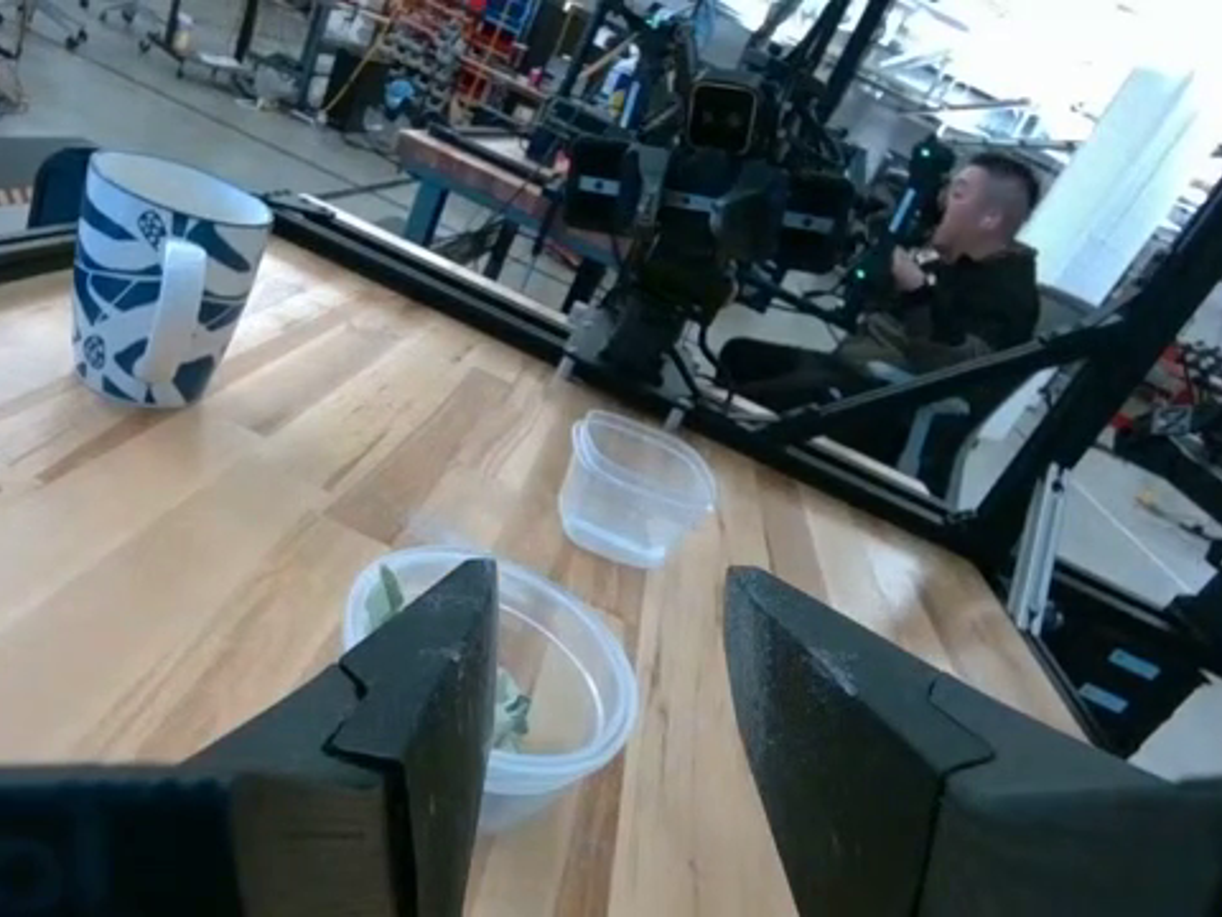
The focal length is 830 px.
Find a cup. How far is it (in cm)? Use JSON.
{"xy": [171, 225], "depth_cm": 37.9}
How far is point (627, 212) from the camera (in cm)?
55.4
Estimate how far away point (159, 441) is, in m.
0.402
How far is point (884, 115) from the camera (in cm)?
383.9
